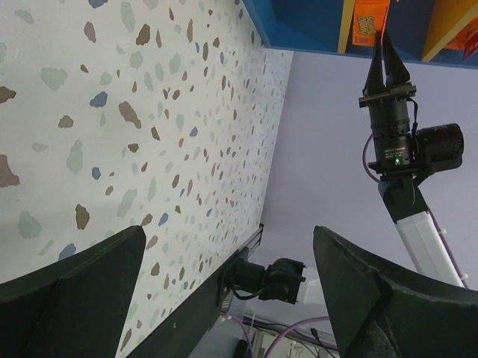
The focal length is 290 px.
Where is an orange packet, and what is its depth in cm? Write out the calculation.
Position in the image: (364, 25)
Edge pixels: (353, 21), (385, 23)
Size in pixels = √((385 - 353)² + (23 - 21)²) = 32 px
Actual size ≈ 4.2 cm
Depth = focal length · actual size / size in pixels = 290 · 4.2 / 32 = 38.1 cm
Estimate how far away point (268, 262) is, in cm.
92.5
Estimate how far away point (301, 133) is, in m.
0.87
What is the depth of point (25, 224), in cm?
15.6
